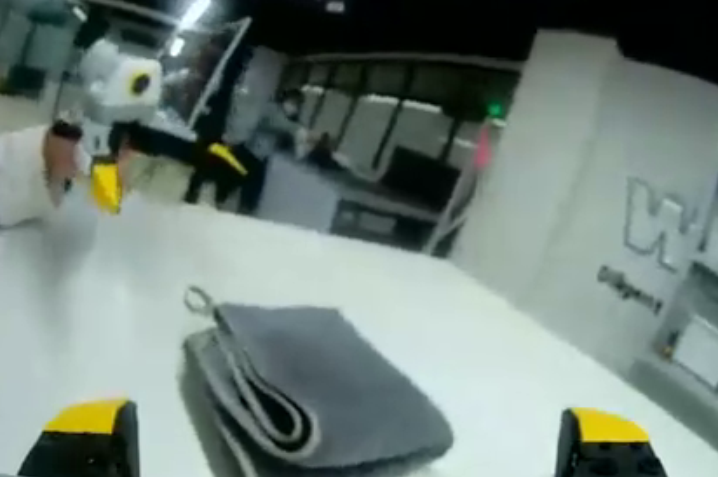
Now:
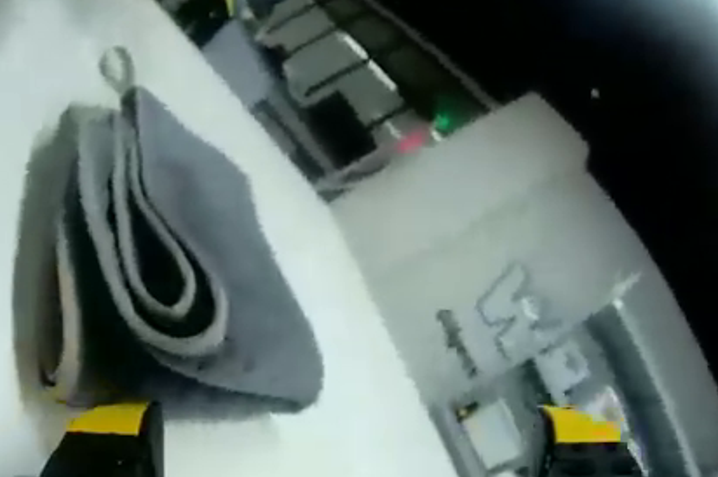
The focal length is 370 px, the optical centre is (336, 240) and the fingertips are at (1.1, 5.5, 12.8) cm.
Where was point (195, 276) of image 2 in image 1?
[298, 412]
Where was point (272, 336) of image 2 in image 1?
[384, 412]
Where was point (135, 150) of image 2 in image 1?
[239, 351]
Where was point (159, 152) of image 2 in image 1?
[256, 335]
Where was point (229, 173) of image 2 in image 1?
[319, 314]
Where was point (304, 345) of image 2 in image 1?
[416, 404]
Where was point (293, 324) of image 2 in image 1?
[402, 394]
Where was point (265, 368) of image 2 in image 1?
[380, 438]
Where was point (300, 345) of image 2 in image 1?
[412, 406]
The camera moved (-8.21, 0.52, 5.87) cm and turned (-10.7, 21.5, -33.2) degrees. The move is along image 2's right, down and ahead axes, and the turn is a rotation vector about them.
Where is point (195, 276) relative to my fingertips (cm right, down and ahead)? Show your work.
Same point in image 1: (298, 412)
Lens distortion: too large to triangulate
Depth ~ 12.0 cm
Right of the camera ~ -4.8 cm
Down from the camera ~ 1.3 cm
Offset = (right, down, depth) - fingertips = (-4.8, 1.3, 12.0) - (1.1, 5.5, 12.8) = (-5.9, -4.2, -0.8) cm
Would the fingertips close on that exact spot? no
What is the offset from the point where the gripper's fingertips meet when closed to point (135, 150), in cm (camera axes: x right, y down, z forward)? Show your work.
Same point in image 1: (239, 351)
Lens distortion: too large to triangulate
Depth ~ 16.2 cm
Right of the camera ~ -10.1 cm
Down from the camera ~ -4.5 cm
Offset = (right, down, depth) - fingertips = (-10.1, -4.5, 16.2) - (1.1, 5.5, 12.8) = (-11.2, -10.0, 3.4) cm
Would the fingertips close on that exact spot? no
